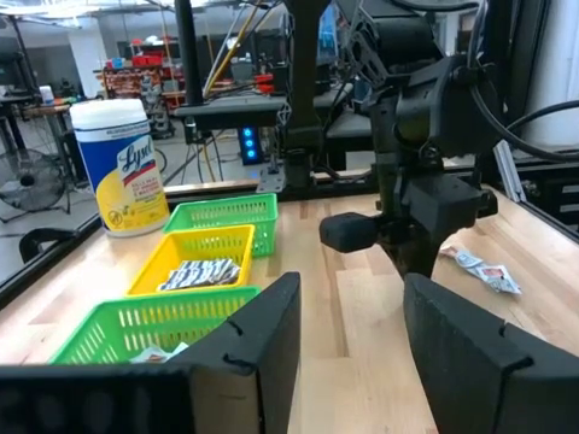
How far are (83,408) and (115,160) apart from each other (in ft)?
2.007

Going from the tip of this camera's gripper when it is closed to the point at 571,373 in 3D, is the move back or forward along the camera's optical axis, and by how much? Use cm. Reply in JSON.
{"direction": "back", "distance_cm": 5.5}

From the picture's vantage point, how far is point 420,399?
268 millimetres

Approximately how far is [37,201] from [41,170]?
251 mm

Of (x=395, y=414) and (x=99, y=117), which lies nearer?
(x=395, y=414)

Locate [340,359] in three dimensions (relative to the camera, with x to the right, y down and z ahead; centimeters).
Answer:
(4.2, 11.6, 31.3)

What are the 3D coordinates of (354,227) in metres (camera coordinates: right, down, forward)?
(0.064, 0.010, 0.381)

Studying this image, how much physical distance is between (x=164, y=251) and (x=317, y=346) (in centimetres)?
25.3

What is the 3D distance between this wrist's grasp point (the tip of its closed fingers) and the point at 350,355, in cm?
22.9

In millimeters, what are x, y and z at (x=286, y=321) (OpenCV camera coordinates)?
(0, 22, 82)

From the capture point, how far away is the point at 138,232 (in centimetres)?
63.0

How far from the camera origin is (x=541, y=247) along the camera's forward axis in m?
0.449

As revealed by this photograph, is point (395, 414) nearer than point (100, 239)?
Yes

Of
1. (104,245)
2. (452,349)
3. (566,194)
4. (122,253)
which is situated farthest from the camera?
(566,194)

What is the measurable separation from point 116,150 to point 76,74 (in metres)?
3.763

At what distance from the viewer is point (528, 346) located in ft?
0.204

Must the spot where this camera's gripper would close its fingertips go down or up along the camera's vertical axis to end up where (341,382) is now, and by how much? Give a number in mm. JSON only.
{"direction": "down", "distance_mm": 106}

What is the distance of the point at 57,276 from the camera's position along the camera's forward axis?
0.521 metres

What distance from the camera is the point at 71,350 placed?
12.13 inches

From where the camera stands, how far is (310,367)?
311 millimetres

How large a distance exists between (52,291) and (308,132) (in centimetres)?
43.1

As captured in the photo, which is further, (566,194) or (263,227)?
(566,194)

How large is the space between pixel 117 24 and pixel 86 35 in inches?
11.39

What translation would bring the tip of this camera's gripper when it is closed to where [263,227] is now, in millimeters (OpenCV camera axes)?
(-52, -6, 416)

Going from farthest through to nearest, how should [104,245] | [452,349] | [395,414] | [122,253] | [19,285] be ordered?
1. [104,245]
2. [122,253]
3. [19,285]
4. [395,414]
5. [452,349]

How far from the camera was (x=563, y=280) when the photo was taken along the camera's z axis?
384 mm

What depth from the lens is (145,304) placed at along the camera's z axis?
0.366m
